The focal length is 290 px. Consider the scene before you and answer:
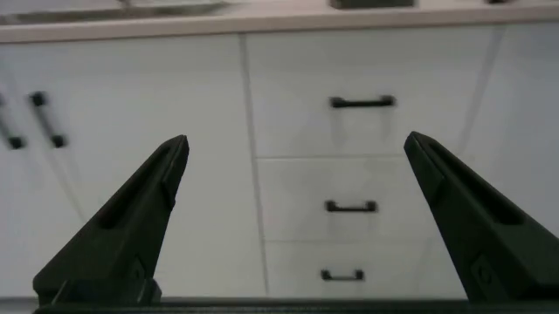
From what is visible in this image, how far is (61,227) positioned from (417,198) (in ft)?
2.54

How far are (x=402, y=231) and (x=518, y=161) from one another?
25.3 centimetres

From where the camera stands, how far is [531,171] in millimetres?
546

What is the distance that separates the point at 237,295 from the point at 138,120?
1.656 feet

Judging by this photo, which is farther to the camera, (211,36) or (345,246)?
(345,246)

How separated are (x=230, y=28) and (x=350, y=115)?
239 mm

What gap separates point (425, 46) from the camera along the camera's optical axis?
0.44 m

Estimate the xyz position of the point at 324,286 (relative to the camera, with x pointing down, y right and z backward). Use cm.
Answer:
(31.8, 11.7, -72.2)

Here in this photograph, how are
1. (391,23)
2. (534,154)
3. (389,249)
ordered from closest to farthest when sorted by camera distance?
1. (391,23)
2. (534,154)
3. (389,249)

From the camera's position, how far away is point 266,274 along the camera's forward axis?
70.3 cm

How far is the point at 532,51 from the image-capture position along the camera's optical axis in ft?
1.44

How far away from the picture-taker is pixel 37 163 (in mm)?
566

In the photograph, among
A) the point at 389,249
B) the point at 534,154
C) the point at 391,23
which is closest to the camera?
the point at 391,23

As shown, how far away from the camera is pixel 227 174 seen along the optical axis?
562 mm

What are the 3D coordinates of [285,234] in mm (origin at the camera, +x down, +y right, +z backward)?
(163, 15, -635)

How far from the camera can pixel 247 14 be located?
42.3 centimetres

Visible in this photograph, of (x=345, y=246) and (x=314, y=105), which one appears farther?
(x=345, y=246)

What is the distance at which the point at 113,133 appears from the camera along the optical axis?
1.729ft

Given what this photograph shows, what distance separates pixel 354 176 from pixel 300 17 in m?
0.30

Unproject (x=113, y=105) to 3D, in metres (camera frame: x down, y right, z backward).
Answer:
(-0.096, -0.288, -0.500)

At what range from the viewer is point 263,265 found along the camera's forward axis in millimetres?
688

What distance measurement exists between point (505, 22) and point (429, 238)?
17.14 inches

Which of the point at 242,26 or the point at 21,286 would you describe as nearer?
the point at 242,26
